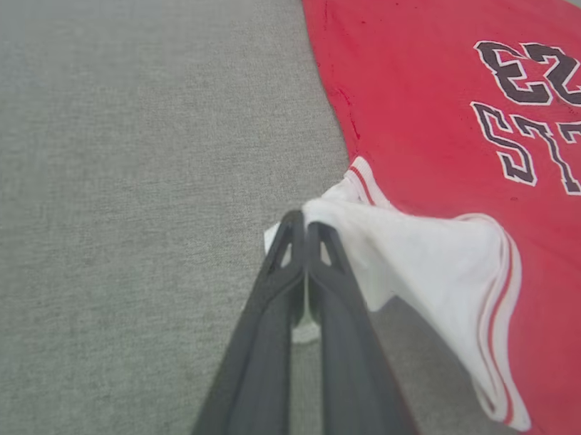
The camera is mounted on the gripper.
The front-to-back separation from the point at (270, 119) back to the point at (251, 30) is 0.056m.
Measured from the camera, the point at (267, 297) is 0.073m away.
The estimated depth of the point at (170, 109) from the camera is 0.220m.
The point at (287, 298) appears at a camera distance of 0.074m.
